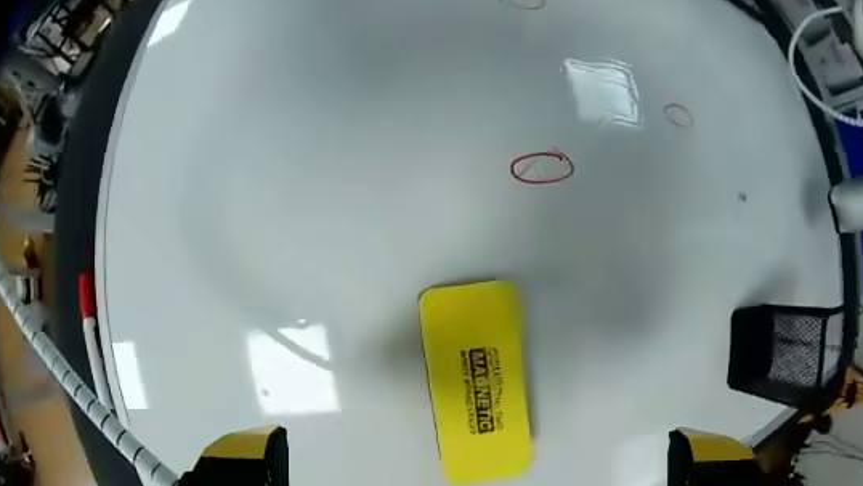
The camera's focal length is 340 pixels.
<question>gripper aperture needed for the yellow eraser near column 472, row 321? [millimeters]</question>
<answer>I'd estimate 48 mm.</answer>
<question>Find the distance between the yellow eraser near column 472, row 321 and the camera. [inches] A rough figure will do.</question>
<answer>Depth: 6 in.</answer>
